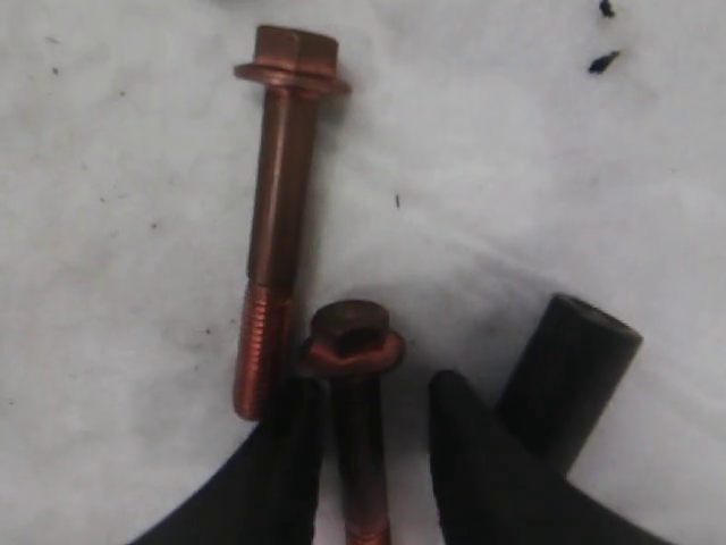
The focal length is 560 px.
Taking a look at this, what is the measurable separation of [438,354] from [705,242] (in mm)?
58

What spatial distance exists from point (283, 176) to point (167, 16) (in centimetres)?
3.5

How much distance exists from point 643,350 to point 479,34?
0.072 m

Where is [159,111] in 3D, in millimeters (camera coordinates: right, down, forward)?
(-38, -26, 103)

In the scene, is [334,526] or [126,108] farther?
[334,526]

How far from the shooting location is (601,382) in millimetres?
102

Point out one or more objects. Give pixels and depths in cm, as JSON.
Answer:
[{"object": "black sleeve", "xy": [573, 363], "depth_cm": 10.1}, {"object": "bench", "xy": [545, 170], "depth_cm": 10.8}, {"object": "copper bolt", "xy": [353, 338], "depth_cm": 10.2}]

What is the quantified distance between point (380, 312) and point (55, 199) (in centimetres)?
6.5

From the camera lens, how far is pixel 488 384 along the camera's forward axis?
118mm

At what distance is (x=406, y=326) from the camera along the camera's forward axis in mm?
114

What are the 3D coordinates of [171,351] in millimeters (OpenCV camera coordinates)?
(-40, 20, 114)

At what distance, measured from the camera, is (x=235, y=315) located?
11.2 centimetres

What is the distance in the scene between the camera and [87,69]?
0.101 metres

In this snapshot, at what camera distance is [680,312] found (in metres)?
0.116

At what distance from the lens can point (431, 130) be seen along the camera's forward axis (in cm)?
10.6

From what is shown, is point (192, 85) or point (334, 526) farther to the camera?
point (334, 526)

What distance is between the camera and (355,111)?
104 mm
